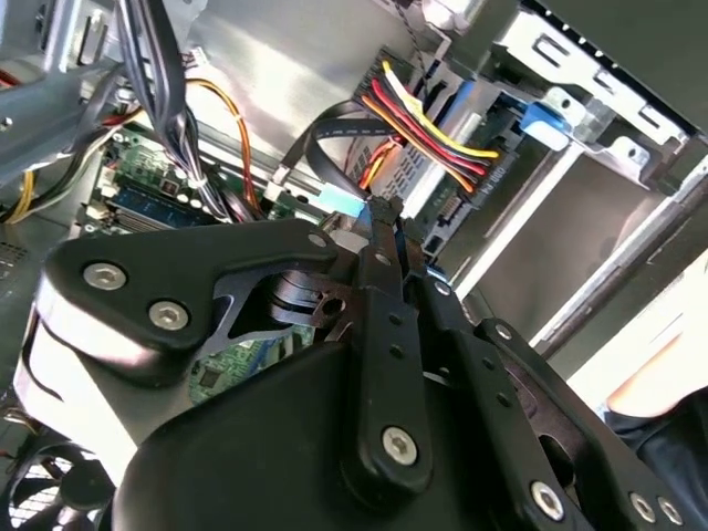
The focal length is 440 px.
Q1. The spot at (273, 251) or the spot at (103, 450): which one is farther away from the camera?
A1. the spot at (273, 251)

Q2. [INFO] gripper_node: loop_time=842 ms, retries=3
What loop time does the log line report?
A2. 842 ms

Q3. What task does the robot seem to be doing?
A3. It seems to be working on the cables or parts inside an open computer case.

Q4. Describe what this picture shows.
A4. A black robotic gripper reaches into an open metal computer case with a green circuit board, bundles of colored wires and a fan, while part of a person is visible at the right edge.

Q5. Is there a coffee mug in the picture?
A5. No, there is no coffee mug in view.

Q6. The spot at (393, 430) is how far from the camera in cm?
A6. 6.5cm

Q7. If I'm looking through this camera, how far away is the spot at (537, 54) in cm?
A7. 13.3cm

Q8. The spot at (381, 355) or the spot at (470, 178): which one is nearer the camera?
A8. the spot at (381, 355)

